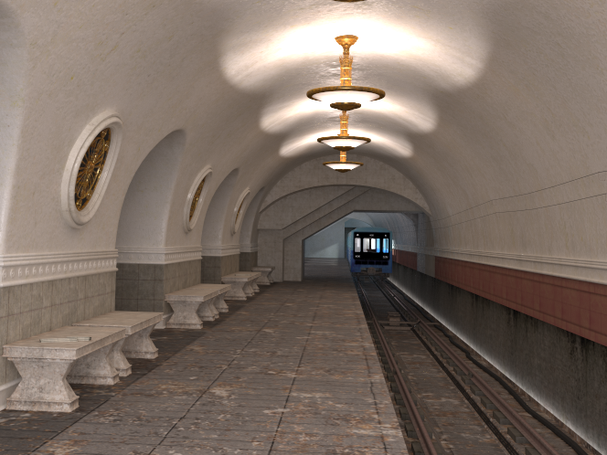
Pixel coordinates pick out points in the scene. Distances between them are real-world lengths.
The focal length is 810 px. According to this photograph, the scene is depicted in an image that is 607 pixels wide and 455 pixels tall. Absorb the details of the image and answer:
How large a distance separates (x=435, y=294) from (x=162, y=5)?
798 inches

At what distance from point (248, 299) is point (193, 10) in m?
11.7

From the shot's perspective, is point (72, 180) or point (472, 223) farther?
point (472, 223)

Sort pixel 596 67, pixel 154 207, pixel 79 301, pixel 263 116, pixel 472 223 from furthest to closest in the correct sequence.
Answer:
1. pixel 472 223
2. pixel 263 116
3. pixel 154 207
4. pixel 79 301
5. pixel 596 67

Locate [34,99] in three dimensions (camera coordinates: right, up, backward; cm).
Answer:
(-209, 100, -614)

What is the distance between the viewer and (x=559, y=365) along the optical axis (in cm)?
1151

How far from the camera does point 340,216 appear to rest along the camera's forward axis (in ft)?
89.3

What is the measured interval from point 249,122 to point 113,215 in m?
5.18

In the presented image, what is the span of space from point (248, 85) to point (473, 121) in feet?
11.7

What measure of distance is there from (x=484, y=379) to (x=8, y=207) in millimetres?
10514

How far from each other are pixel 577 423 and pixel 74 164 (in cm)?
717

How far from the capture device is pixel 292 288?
2318 centimetres

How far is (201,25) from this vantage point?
26.5 ft

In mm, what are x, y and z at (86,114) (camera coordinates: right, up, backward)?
(-2005, 1041, -7336)

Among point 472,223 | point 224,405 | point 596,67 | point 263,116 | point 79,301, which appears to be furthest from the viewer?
point 472,223

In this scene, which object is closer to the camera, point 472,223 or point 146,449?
point 146,449

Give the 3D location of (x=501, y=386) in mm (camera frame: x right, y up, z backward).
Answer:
(3348, -2683, -14219)

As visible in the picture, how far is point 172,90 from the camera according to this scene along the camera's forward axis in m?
9.23

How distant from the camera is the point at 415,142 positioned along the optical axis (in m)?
18.0

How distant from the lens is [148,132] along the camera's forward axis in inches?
374

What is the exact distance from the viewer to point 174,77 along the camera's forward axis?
8.90 meters

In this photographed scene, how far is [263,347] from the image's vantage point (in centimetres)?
1049

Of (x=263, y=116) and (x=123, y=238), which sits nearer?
(x=123, y=238)
